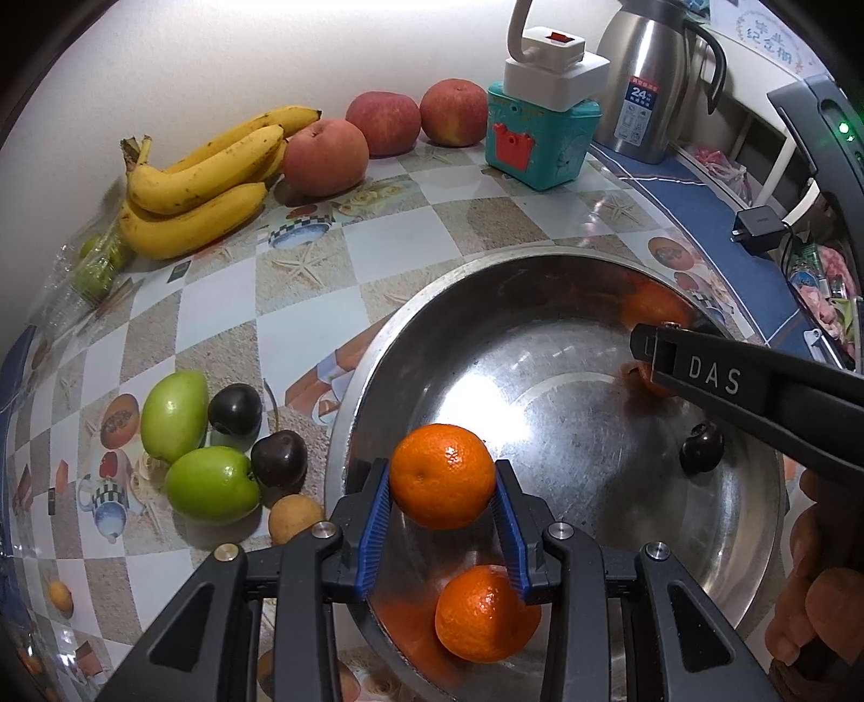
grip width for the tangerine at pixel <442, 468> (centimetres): 3.5
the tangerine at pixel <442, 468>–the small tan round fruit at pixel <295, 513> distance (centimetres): 6.6
